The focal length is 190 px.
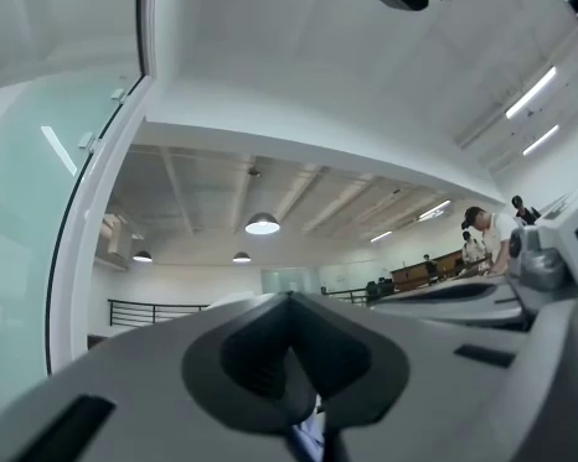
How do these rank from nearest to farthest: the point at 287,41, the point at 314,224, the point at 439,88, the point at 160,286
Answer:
the point at 287,41, the point at 439,88, the point at 160,286, the point at 314,224

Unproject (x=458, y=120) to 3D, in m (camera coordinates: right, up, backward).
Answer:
(3.513, 2.141, -2.592)

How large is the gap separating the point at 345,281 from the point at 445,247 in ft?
11.870

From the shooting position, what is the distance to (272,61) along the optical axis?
1536mm

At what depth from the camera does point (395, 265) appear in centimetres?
626.5

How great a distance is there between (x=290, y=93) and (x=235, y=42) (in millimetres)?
983

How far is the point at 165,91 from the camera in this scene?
0.970 metres

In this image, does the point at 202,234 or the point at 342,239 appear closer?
the point at 202,234

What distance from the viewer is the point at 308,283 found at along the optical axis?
662.6 cm

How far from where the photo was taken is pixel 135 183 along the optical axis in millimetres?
3140

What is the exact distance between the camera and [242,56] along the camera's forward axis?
4.640 feet

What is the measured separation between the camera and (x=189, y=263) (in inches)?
210.56

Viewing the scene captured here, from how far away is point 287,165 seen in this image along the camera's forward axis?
3.692 metres

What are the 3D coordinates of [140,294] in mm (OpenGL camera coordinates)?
(-4245, -1958, -4591)

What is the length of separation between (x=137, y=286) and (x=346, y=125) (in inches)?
252.78

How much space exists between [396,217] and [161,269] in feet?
25.663

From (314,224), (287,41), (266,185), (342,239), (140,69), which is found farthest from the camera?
(342,239)

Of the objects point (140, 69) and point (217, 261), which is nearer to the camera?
point (140, 69)

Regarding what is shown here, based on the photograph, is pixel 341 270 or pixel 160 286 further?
pixel 341 270

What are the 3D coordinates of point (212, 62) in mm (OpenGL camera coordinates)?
(-751, 1575, -1275)

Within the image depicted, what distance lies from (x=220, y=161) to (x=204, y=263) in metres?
3.523

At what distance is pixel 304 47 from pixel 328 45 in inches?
11.49

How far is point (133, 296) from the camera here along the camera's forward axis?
4486 mm
